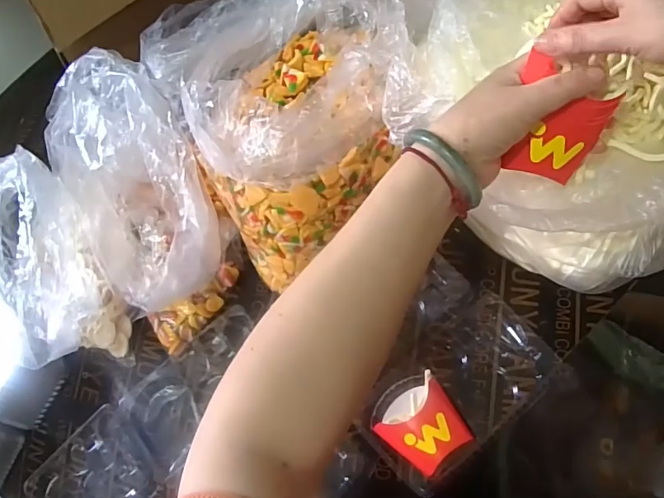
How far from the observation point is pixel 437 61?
0.410 metres

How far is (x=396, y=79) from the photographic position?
371mm

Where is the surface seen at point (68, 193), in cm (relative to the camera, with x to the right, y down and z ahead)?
(-31.7, -6.5, 53.6)

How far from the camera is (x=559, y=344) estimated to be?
19.46 inches

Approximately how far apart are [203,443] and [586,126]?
320 mm

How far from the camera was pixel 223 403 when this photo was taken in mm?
266

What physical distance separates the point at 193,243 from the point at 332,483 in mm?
274

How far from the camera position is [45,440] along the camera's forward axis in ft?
1.895

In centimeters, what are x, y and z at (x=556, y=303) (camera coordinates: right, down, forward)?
(24.4, 6.0, 51.2)

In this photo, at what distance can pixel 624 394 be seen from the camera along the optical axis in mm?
678

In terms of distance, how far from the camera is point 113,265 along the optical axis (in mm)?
586

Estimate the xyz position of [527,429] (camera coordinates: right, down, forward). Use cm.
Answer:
(34.1, 33.1, 82.3)

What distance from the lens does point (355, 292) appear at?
285mm

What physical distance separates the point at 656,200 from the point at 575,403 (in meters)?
0.637

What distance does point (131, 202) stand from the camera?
55.1 centimetres

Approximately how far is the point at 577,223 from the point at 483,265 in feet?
0.760
